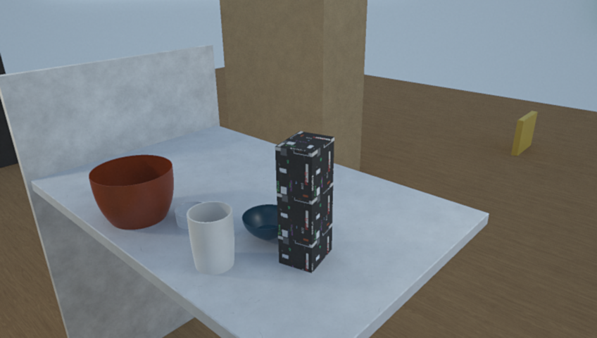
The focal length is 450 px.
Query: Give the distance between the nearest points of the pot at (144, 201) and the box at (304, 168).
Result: 11 inches
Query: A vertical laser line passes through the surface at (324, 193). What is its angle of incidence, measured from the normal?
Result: 90 degrees
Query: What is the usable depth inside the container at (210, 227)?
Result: 4 inches
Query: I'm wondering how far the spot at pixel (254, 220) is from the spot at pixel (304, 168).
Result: 10 inches
